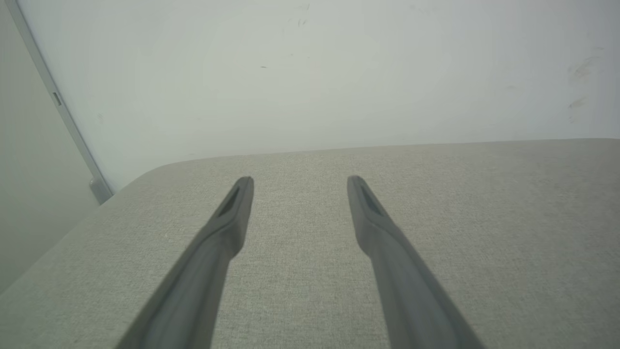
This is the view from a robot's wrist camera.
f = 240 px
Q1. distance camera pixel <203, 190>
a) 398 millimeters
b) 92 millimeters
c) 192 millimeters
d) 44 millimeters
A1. a

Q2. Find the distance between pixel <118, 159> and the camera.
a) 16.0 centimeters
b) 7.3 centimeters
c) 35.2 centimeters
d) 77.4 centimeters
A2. d

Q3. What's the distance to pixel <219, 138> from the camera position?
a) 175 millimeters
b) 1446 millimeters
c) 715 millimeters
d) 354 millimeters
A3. c

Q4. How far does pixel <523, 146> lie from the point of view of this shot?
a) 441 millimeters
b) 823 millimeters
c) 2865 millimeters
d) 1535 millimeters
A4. a

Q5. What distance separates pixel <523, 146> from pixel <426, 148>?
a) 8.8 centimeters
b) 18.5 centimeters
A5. b

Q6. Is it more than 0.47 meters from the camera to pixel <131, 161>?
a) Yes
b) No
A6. a

